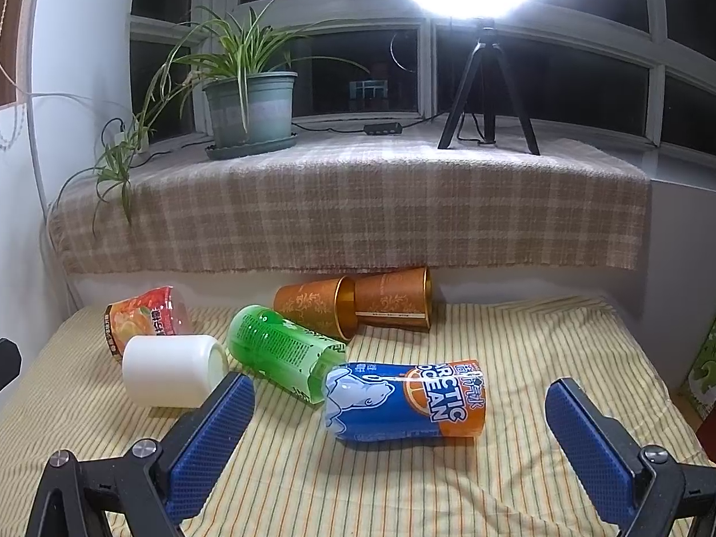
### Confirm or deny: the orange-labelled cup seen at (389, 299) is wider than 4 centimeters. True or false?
True.

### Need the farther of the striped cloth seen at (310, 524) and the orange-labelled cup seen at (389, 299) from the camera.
The orange-labelled cup.

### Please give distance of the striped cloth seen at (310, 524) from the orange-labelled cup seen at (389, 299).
~25.0 centimeters.

